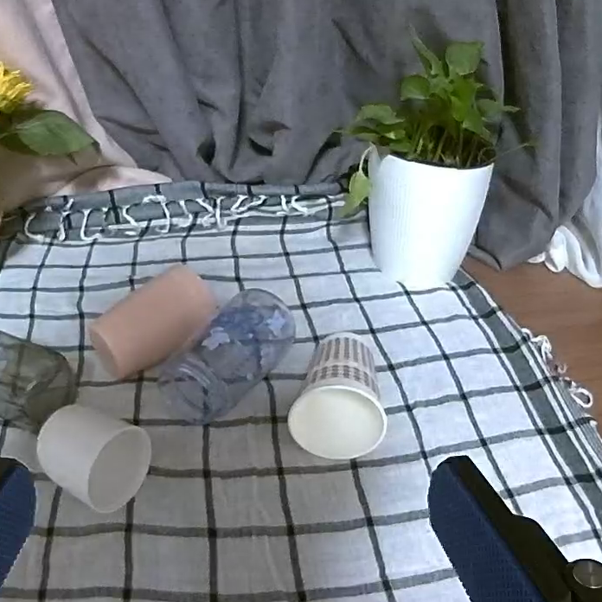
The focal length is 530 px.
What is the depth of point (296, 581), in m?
0.319
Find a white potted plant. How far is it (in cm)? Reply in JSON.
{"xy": [432, 151], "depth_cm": 52.2}
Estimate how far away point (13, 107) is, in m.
0.531
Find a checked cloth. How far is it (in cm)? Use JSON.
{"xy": [273, 600], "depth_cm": 30.8}
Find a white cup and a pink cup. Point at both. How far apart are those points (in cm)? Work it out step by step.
White cup: at (91, 452), depth ≈ 33.5 cm
Pink cup: at (163, 316), depth ≈ 46.6 cm
Difference in the image plane ≈ 9.6 cm
Depth difference = 46.6 − 33.5 = 13.1 cm
Total distance = √(difference in the image plane² + depth difference²) = √(9.6² + 13.1²) = 16.2 cm
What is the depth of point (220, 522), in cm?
35.9
